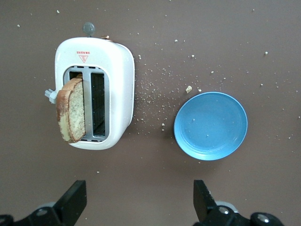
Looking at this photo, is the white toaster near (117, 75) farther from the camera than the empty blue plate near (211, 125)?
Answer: no
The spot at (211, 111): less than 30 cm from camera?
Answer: no
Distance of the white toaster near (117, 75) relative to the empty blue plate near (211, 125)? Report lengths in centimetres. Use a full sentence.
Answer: Going straight from the empty blue plate near (211, 125) to the white toaster near (117, 75) covers 30.7 cm.
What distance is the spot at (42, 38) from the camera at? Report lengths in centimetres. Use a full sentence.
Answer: The distance from the camera to the spot at (42, 38) is 47.0 cm.
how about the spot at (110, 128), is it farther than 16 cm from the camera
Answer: yes
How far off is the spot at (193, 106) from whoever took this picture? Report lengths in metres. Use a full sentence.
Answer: In this image, the depth of the spot at (193, 106) is roughly 0.494 m.
